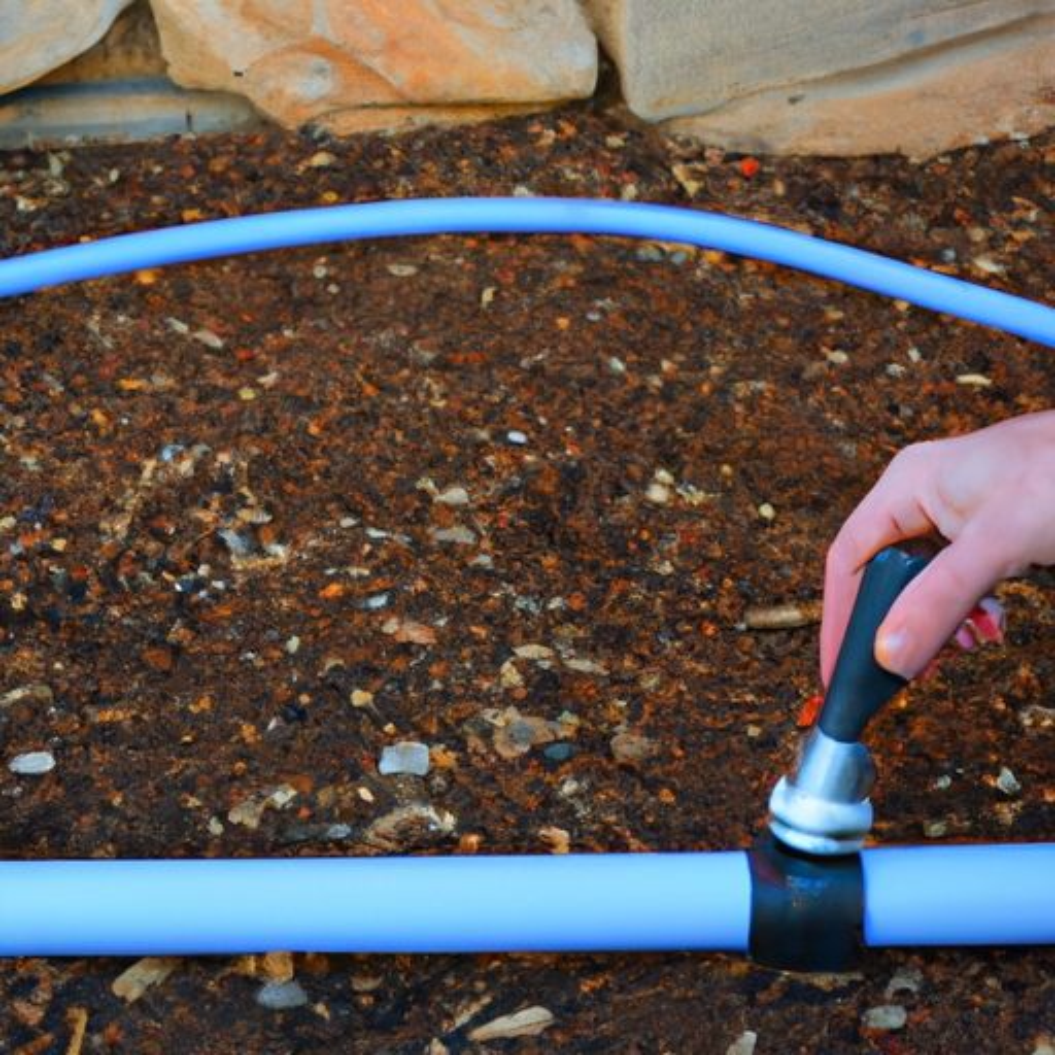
Check the length of the stone at (409,829).
Answer:
40mm
10mm of clearance, enough for the black hose handle at (860,650)?
Answer:
no
Compare the real-world size of the small pebble at (516,1025) and the black hose valve at (841,724). Which is larger?
Answer:
the black hose valve
The stone at (409,829) is how far from the black hose handle at (860,650)?
Answer:
247mm
